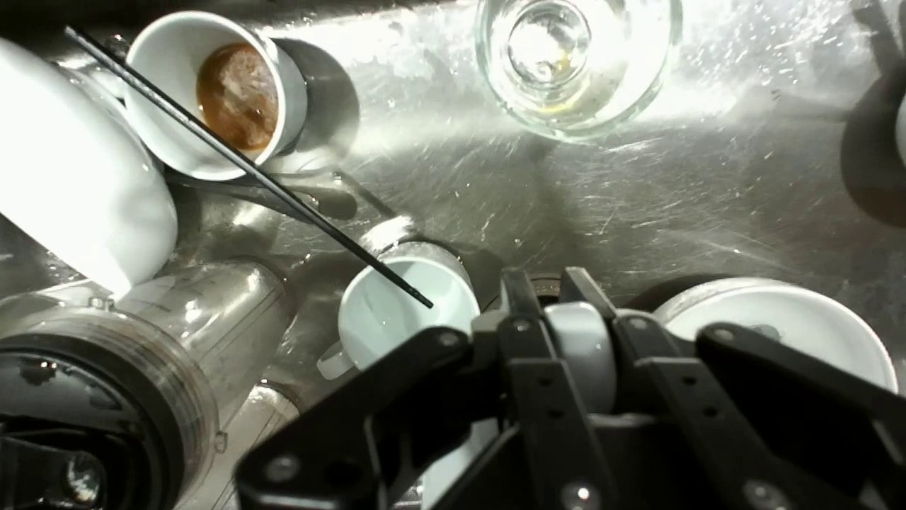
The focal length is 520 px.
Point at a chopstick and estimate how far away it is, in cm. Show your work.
Pixel: (121, 69)
Endpoints: (66, 27), (431, 306)
Size in pixels = sqrt((431 - 66)**2 + (306 - 27)**2) = 459 px
Actual size ~ 24.1 cm
Depth = focal length * actual size / size in pixels = 520 * 24.1 / 459 = 27.3 cm
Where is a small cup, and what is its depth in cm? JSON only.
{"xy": [174, 44], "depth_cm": 29.3}
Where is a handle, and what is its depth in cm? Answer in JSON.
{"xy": [335, 362], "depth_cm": 33.3}
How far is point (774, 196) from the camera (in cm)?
35.3
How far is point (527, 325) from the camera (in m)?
0.126
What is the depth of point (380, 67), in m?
0.340
